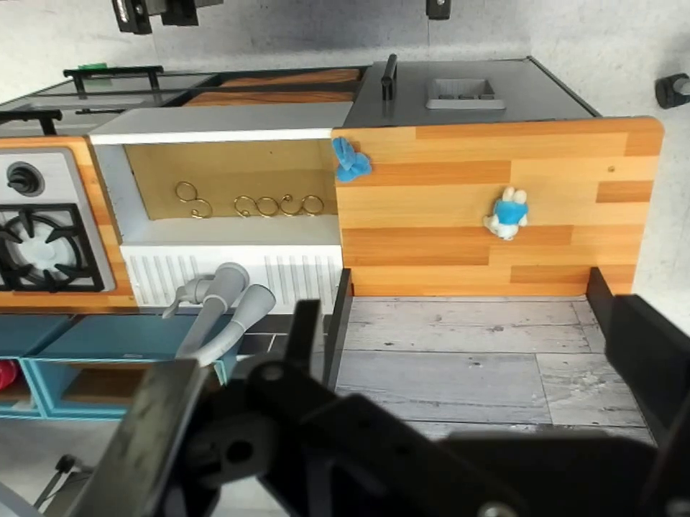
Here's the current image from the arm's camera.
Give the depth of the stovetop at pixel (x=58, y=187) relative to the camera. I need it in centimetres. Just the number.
78.0
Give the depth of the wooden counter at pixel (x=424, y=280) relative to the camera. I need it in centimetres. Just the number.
74.6
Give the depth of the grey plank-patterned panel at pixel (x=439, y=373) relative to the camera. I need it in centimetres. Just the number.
62.9
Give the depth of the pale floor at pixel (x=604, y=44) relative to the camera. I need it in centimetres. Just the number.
107.4
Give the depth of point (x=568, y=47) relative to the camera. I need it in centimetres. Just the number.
108.9
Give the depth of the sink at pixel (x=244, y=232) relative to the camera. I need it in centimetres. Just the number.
80.7
